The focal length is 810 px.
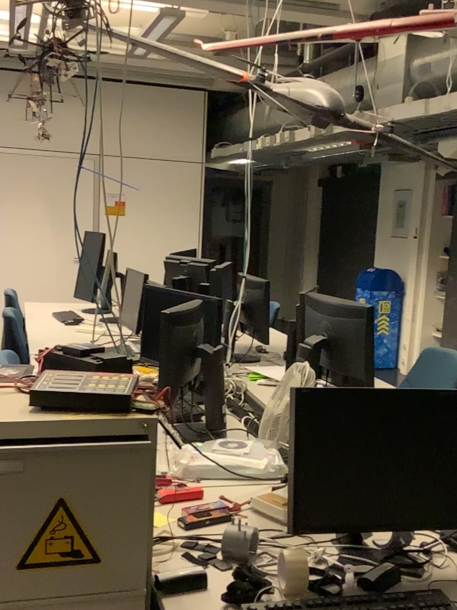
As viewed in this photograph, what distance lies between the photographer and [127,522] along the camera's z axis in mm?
1758

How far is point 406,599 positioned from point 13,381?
103 cm

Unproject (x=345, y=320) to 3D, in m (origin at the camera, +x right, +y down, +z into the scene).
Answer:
(0.46, 0.06, 3.15)

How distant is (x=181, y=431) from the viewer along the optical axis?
2793mm

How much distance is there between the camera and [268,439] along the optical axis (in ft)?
9.04

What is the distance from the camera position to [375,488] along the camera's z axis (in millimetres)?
1914

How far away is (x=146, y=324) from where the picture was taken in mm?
3139

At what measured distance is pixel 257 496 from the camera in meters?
2.33

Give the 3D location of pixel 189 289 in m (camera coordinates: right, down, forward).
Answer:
(-0.19, -0.07, 3.91)

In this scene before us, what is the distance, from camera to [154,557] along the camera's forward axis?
1.92 m

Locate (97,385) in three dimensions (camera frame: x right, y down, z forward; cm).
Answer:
(-30, 19, 187)

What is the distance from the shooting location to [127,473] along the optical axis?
1735 millimetres

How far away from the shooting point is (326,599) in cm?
171
